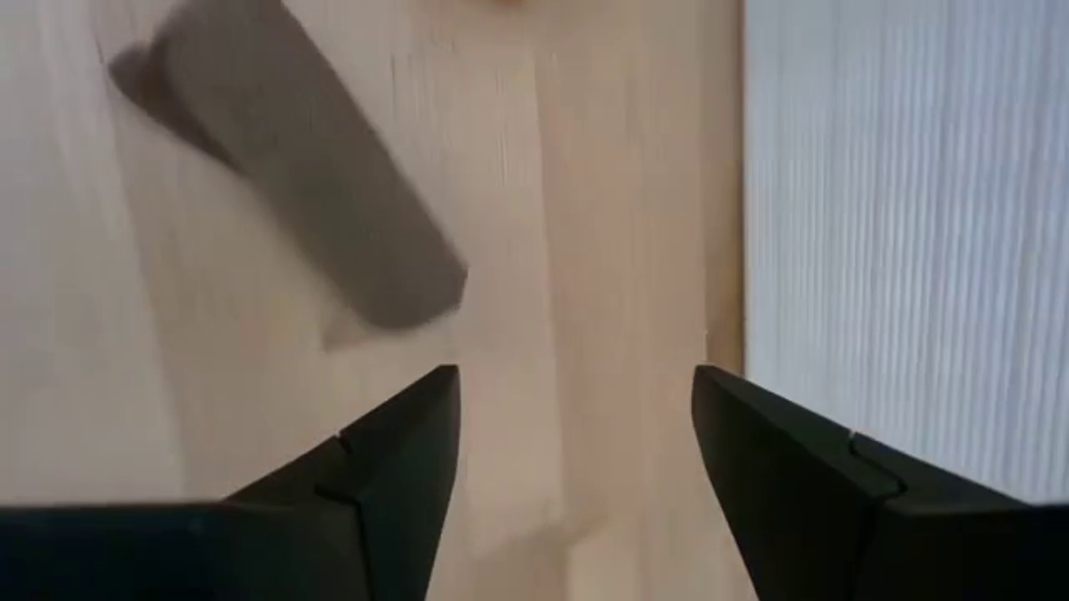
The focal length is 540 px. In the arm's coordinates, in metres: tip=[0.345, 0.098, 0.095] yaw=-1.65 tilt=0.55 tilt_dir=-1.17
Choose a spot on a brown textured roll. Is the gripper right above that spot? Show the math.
Brown textured roll: pixel (231, 77)
Going straight down, the gripper lands at: (423, 316)
Gap right in the picture ≈ -0.060 m
Gap up in the picture ≈ 0.079 m
Picture right, in the arm's axes = (cos(yaw), sin(yaw)) = (cos(-1.65), sin(-1.65)) = (-0.079, -0.997)
Picture up, in the arm's axes = (-sin(yaw), cos(yaw)) = (0.997, -0.079)
Move = gap right * picture right + gap up * picture up = -0.060 * (-0.079, -0.997) + 0.079 * (0.997, -0.079) = (0.084, 0.054) m
Goal = tip + move = (0.345, 0.098) + (0.084, 0.054) = (0.429, 0.152) m
Distance to move = sqrt(0.084^2 + 0.054^2) = 0.100 m
Lined up (within 0.02 m)? 0.100 >= 0.02, so no
